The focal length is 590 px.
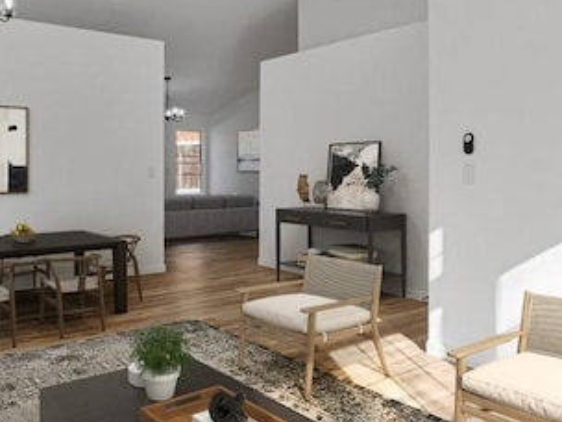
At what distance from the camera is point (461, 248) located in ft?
13.2

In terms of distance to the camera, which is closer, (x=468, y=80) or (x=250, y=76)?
(x=468, y=80)

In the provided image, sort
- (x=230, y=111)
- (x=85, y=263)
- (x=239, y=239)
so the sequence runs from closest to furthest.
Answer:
(x=85, y=263)
(x=239, y=239)
(x=230, y=111)

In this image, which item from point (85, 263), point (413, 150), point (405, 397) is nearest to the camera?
point (405, 397)

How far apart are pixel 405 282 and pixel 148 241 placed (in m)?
3.10

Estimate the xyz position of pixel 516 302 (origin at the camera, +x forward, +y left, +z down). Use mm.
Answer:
(3729, -1453, 562)

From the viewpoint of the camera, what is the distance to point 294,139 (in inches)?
294

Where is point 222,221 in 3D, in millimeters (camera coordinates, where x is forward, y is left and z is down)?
(11166, 1108, 183)

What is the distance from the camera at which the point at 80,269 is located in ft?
15.7

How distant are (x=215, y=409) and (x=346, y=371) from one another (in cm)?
202

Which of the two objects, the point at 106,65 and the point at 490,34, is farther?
the point at 106,65

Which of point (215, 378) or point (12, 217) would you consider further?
point (12, 217)

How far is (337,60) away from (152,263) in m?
3.30

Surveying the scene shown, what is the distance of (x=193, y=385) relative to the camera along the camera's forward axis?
8.68 feet

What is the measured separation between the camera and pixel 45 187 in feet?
20.9

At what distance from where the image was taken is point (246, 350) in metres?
4.29

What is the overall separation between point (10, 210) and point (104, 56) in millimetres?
2025

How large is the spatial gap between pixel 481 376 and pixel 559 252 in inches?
50.0

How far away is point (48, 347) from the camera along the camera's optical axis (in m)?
4.31

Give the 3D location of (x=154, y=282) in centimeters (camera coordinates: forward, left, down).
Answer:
(677, 145, 81)

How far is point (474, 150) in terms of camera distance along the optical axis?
3.90 meters

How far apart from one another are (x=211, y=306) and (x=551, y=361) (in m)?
3.50

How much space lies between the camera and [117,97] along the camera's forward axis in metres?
6.85
